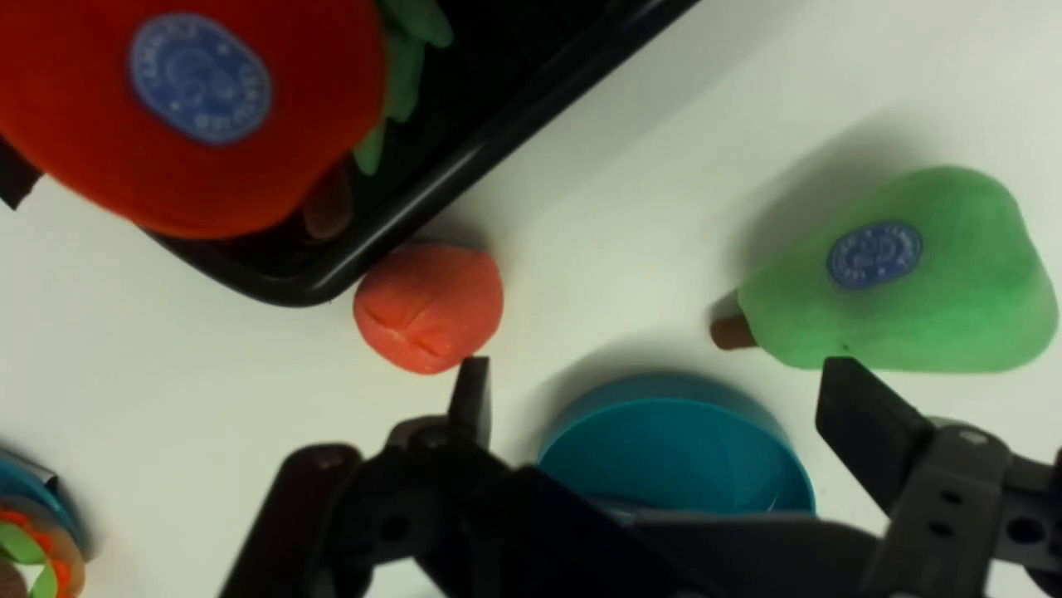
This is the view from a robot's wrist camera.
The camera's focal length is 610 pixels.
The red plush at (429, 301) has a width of 5.1 cm.
